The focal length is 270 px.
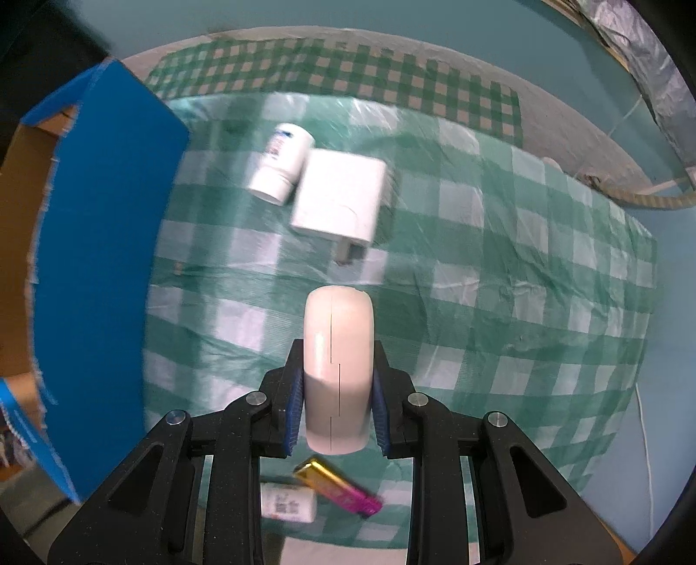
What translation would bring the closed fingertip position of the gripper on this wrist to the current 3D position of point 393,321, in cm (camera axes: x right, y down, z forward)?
(3.4, -1.1, 3.8)

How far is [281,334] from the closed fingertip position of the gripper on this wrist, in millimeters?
56

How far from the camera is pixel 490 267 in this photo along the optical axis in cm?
16.4

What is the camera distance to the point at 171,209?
0.175m

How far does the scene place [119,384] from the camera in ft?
0.466

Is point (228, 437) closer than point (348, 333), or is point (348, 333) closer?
point (228, 437)

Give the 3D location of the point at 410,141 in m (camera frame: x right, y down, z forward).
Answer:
(0.052, -0.099, 0.167)

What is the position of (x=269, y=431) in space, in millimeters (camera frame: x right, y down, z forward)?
(-19, 42, 65)

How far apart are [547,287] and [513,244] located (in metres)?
0.047

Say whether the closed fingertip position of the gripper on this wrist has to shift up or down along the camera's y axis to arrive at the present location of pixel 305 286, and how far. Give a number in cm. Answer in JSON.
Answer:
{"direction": "up", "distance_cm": 3.3}

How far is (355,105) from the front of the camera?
169 millimetres

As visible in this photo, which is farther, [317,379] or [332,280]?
[332,280]

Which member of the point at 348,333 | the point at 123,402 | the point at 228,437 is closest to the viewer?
the point at 228,437

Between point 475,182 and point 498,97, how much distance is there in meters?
0.592

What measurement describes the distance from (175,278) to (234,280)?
0.051 metres

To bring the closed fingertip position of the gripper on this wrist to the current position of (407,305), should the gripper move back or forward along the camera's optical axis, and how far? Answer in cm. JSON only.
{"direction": "forward", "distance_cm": 3.8}

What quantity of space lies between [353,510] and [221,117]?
334 millimetres

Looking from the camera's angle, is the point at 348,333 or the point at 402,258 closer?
the point at 348,333

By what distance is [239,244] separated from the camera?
0.565 ft

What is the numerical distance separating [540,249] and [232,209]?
0.230 m

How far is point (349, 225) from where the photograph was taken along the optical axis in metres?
0.143

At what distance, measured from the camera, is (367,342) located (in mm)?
99

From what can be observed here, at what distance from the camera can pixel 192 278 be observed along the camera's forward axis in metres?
0.173

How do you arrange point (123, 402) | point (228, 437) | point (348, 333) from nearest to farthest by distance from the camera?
point (228, 437), point (348, 333), point (123, 402)

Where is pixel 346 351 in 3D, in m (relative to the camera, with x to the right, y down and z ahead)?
(0.004, 0.026, 0.098)

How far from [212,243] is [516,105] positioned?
758 mm

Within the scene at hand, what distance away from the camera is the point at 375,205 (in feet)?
0.472
